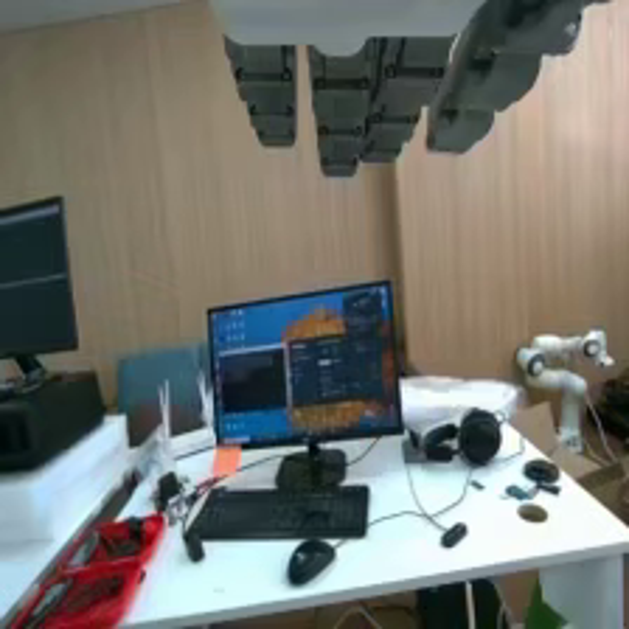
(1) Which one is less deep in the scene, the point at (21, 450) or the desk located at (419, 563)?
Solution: The desk located at (419, 563).
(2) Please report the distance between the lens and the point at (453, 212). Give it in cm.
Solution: 256.1 cm.
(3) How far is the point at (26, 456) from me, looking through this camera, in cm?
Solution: 99.7 cm.
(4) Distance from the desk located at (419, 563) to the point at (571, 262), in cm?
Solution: 256.9 cm.
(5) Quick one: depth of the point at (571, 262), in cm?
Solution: 268.6 cm.
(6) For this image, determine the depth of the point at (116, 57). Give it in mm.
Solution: 2697 mm.
